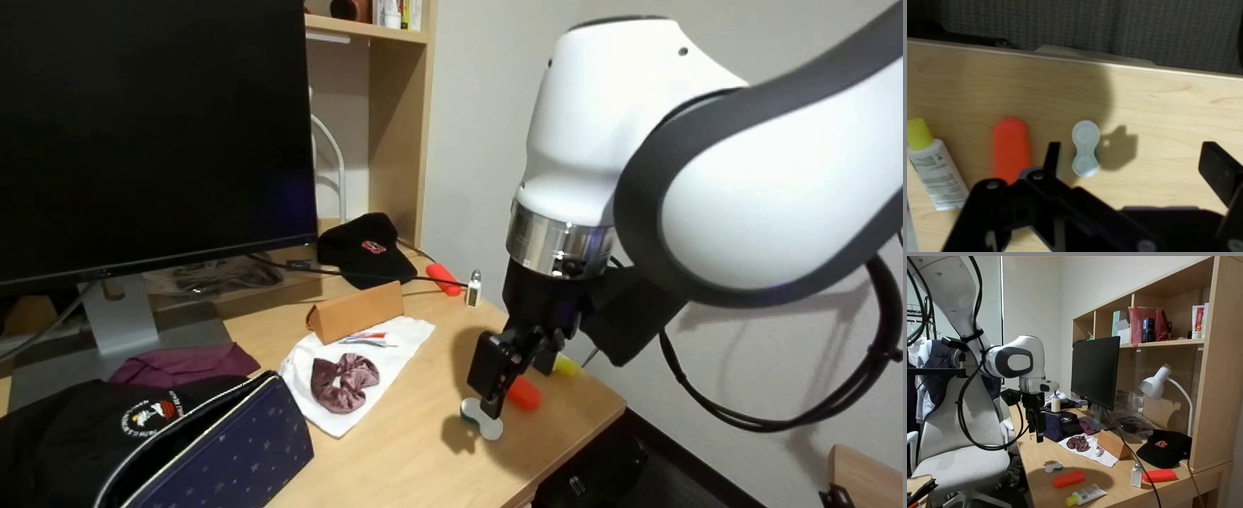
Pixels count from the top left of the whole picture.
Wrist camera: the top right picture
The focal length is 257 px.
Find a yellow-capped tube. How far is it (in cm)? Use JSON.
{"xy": [937, 171], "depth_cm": 28.3}
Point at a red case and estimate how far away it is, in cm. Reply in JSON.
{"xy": [1011, 146], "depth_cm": 27.6}
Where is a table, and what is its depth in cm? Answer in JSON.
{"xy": [1191, 115], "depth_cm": 28.0}
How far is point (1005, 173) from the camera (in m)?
0.287
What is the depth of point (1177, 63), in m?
1.012
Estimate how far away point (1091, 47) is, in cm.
98.7
